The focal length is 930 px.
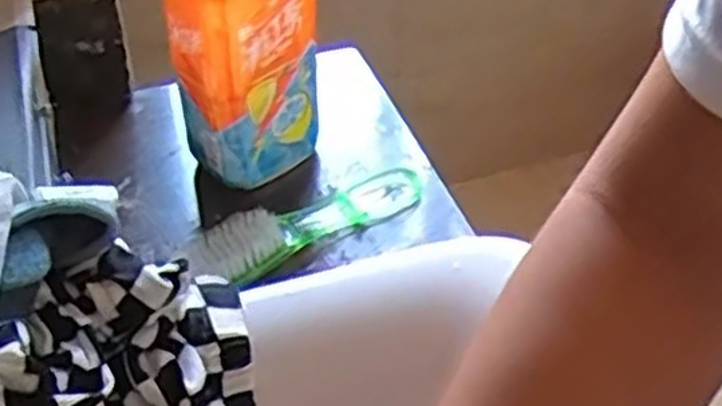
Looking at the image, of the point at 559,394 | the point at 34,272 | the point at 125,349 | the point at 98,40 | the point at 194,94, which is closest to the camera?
the point at 559,394

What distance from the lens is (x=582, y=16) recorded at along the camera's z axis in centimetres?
158.7

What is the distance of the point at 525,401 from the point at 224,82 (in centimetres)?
34.1

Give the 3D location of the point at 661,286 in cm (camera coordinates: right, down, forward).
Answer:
(10.5, 2.9, 33.7)

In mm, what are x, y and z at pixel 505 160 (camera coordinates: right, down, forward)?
(252, -76, 1647)

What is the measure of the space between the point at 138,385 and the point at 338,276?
12.1cm

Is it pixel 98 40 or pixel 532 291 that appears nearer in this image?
pixel 532 291

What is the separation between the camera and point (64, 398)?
0.36 metres

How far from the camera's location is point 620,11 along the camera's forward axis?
1.63 meters

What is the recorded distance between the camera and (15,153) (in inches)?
21.29

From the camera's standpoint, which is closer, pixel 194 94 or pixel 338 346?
pixel 338 346

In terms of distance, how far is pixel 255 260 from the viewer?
0.61m

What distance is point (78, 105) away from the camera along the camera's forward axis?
745mm

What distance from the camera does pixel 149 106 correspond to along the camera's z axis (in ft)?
2.50

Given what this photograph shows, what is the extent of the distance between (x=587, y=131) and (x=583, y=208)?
1393 millimetres

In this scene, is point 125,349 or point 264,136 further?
point 264,136

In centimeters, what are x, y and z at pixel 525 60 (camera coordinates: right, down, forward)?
(27.5, -23.8, 156.2)

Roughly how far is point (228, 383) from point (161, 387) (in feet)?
0.11

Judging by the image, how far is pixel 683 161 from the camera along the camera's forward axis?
0.33m

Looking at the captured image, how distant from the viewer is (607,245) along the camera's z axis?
0.34 metres

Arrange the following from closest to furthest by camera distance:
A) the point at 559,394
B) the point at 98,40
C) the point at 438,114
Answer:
the point at 559,394 < the point at 98,40 < the point at 438,114

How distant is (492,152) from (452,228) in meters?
0.98

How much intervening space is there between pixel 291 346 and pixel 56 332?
0.378 feet
